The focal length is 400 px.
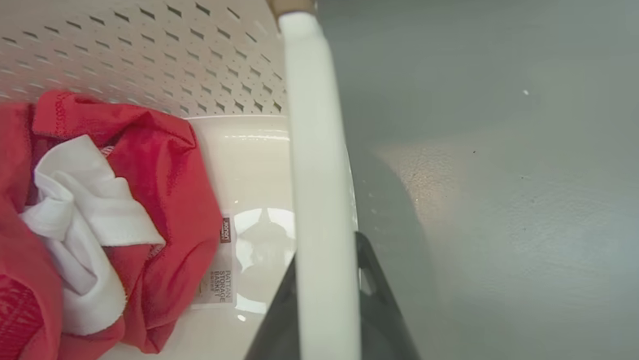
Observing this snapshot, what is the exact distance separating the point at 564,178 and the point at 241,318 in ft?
0.662

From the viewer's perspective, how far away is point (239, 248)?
252 millimetres

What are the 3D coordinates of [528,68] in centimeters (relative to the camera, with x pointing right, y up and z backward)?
(11.3, 6.0, -21.8)

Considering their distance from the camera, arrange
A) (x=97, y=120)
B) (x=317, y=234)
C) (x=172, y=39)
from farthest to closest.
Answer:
(x=97, y=120) > (x=172, y=39) > (x=317, y=234)

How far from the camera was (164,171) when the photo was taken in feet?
0.793

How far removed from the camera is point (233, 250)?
0.827ft

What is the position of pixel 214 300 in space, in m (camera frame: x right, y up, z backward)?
(-0.066, -0.076, -0.248)

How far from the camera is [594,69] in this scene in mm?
207

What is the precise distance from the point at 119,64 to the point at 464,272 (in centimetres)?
20.6

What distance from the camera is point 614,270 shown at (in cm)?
18.5

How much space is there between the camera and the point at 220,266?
0.251m

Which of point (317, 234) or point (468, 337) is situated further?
point (468, 337)

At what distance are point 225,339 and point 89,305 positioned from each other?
0.270 ft

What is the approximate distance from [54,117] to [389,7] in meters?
0.200

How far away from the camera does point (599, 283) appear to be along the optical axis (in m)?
0.186

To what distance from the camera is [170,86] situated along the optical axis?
0.229m

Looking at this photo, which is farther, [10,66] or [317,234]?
[10,66]

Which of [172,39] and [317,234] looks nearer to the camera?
[317,234]

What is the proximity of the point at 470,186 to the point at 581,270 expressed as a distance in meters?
0.071

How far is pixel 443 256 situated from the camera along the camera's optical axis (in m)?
0.213

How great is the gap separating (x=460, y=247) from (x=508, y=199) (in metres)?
0.036

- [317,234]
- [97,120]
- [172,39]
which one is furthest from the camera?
[97,120]

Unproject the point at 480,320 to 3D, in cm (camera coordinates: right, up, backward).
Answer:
(8.5, -7.4, -20.0)
